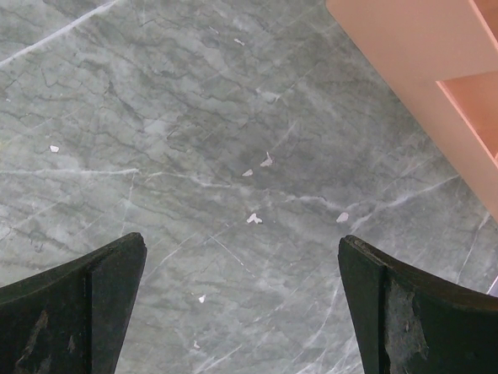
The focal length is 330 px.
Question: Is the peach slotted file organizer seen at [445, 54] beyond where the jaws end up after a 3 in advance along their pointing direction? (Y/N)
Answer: Y

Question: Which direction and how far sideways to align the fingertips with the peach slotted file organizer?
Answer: 4.4 in right

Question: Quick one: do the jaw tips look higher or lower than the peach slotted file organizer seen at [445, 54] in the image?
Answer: lower

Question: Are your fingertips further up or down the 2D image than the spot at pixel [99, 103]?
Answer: down

